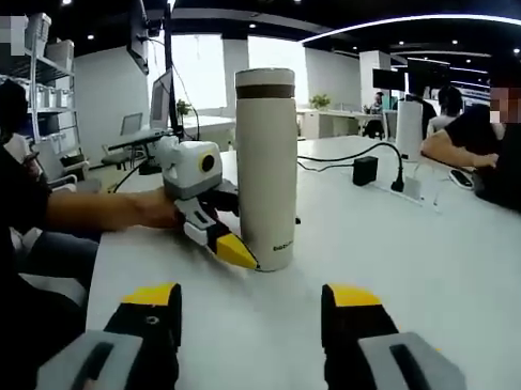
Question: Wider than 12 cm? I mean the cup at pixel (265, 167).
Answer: Nope.

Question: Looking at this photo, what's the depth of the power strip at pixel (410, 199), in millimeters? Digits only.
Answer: 393

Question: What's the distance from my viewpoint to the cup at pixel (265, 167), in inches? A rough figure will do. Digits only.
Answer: 8

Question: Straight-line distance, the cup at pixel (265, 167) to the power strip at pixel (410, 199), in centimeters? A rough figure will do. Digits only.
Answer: 38

